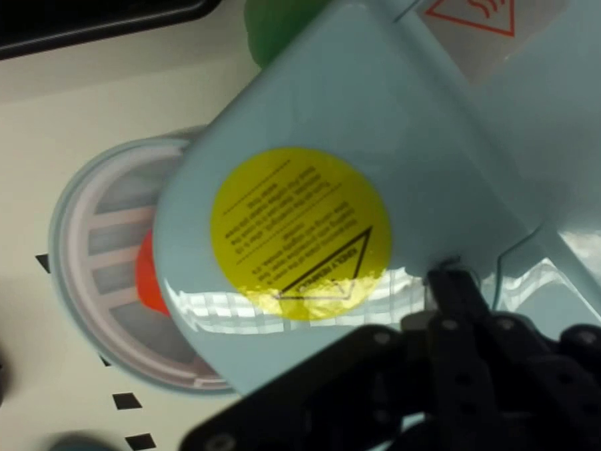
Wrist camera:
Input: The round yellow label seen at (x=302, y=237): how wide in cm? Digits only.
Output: 6.4
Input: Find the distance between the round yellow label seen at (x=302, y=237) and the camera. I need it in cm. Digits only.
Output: 17.1
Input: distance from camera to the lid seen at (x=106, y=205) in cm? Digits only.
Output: 20.3
